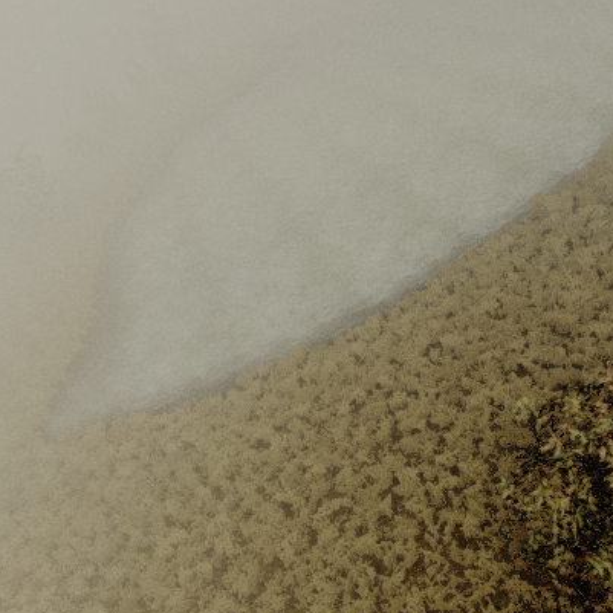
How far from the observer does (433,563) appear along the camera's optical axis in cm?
1036

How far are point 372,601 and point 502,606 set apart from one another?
8.73ft

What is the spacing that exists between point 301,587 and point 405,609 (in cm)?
278

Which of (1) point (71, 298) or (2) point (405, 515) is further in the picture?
(1) point (71, 298)

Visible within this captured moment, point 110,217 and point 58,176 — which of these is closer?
point 110,217

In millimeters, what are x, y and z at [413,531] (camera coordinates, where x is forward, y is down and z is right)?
(10798, 5221, 2501)

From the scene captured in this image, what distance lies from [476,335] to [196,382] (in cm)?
1046

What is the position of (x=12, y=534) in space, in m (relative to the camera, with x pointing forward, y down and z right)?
(16.25, 7.39, -9.35)

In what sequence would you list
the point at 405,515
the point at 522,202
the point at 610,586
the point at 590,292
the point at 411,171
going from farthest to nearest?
the point at 411,171, the point at 522,202, the point at 590,292, the point at 405,515, the point at 610,586

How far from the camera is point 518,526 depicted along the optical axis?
9.57m

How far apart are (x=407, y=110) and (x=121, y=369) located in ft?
77.6

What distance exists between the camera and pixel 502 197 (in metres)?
20.3

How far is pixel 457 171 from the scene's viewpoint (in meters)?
23.6

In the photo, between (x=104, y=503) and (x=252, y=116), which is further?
(x=252, y=116)

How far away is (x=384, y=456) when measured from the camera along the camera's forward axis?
13.0 m

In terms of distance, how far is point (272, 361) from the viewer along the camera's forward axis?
1793cm

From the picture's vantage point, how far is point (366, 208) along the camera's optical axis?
2432 centimetres

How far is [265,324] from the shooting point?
66.0ft

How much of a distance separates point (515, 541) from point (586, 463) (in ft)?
12.0

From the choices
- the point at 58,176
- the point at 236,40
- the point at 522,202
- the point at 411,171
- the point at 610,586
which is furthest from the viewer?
the point at 236,40

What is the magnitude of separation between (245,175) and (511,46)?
20.4 meters
